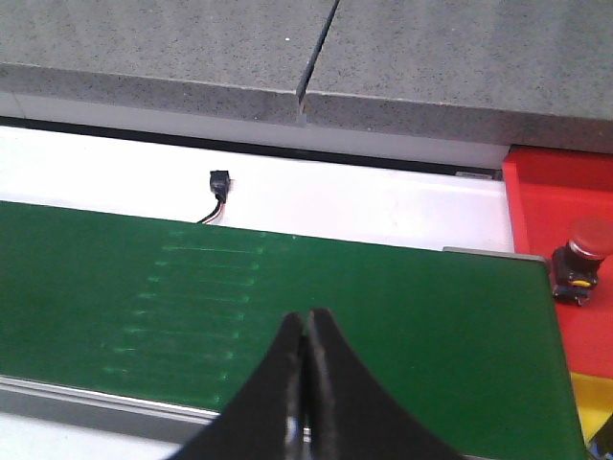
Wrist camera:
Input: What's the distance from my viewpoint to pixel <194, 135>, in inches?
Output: 22.4 inches.
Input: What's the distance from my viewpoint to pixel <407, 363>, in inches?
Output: 12.1 inches.
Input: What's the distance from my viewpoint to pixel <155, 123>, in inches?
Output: 22.1 inches.
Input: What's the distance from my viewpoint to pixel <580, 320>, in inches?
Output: 15.8 inches.
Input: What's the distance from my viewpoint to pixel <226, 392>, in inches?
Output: 11.6 inches.
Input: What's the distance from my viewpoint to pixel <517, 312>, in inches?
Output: 13.0 inches.
